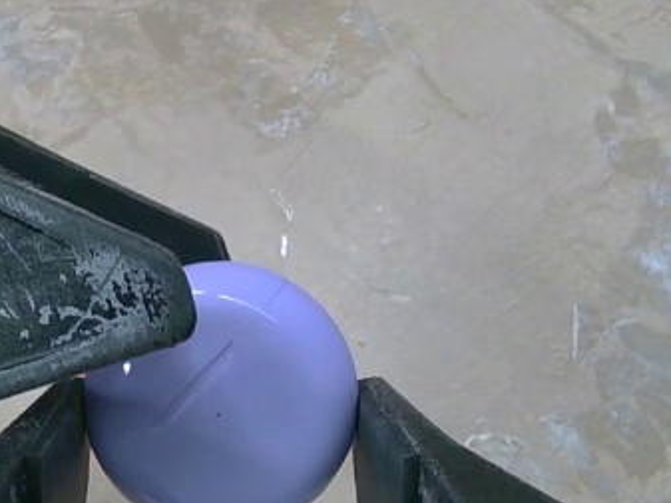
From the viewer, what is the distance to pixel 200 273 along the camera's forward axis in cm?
13.4

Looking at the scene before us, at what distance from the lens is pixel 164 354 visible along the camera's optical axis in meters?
0.128

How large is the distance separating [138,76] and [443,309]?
0.609 ft

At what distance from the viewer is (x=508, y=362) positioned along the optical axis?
0.937ft

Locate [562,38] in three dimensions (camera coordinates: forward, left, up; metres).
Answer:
(0.337, -0.090, 0.085)

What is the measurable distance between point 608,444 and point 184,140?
21.2 cm

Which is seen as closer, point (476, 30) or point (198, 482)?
point (198, 482)

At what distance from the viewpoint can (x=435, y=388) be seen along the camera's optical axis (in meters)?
0.286

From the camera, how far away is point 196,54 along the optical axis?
0.370 meters

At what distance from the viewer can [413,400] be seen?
0.286 meters

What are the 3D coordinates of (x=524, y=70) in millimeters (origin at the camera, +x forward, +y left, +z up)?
(334, -75, 72)

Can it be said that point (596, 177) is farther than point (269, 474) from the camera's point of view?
Yes

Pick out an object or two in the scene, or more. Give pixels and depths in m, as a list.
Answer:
- lavender charging case [222,400]: 0.129 m

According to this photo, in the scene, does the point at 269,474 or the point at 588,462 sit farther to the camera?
the point at 588,462

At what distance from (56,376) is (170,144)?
258mm

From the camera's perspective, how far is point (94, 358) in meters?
0.105

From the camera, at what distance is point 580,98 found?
325mm
